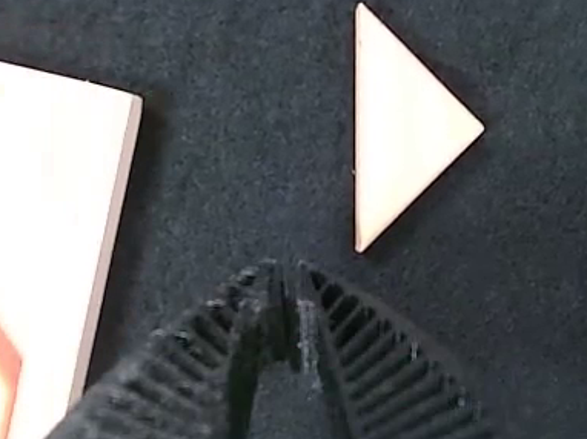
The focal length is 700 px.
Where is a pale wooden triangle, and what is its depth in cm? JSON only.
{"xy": [403, 126], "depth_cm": 14.1}
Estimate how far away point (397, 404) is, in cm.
9.5
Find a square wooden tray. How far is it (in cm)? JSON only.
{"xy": [111, 138], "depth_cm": 14.3}
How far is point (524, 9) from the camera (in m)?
0.146
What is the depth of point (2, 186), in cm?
14.2
